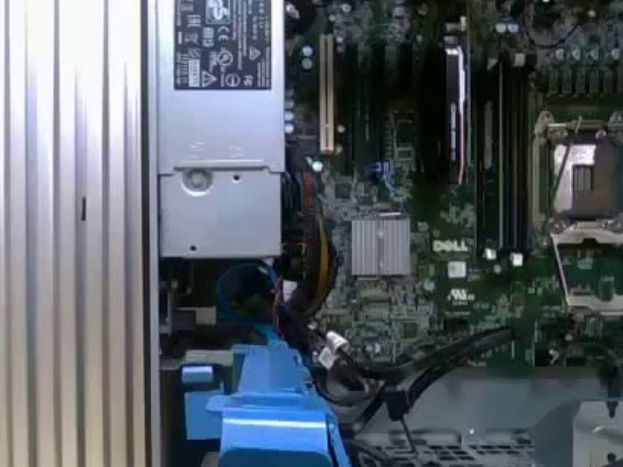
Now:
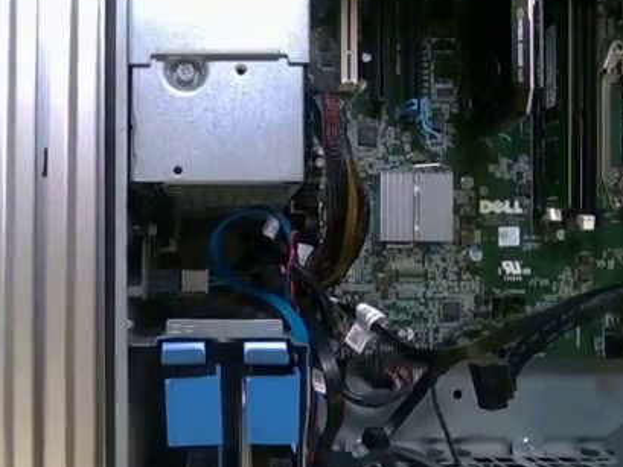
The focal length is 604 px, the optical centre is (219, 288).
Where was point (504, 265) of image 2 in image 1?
[453, 292]
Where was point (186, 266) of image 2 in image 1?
[199, 305]
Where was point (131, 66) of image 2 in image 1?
[160, 175]
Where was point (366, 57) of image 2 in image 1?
[340, 128]
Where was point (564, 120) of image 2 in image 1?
[498, 180]
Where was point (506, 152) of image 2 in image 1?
[455, 202]
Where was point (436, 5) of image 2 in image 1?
[397, 84]
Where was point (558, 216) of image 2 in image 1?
[493, 255]
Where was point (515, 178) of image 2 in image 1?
[462, 223]
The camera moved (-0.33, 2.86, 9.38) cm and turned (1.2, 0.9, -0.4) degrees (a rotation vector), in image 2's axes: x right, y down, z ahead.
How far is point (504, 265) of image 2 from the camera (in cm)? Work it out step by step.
In image 1: (453, 292)
Lens distortion: small
Corrected for the turn = (453, 292) rotated by (-1.2, -0.9, 0.4) degrees = (442, 306)
Parallax in x = 442 - 504 = -62 px
Pixels from centre = 442 - 219 = 223 px
Depth = (focal length * move right - pixels from centre * move ahead) / parallax = (604 * (-0.33) - 223 * 9.38) / (-62) = (-199.32 - 2091.74) / (-62) = -2291.06 / (-62) = 37.0 cm
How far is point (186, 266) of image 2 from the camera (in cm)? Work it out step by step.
In image 1: (199, 305)
Lens distortion: small
Corrected for the turn = (199, 305) rotated by (-1.2, -0.9, 0.4) degrees = (189, 318)
Parallax in y = 318 - 266 = 52 px
Pixels from centre = 318 - 288 = 30 px
Depth = (focal length * move down - pixels from centre * move ahead) / parallax = (604 * 2.86 - 30 * 9.38) / 52 = (1727.44 - 281.4) / 52 = 1446.04 / 52 = 27.8 cm
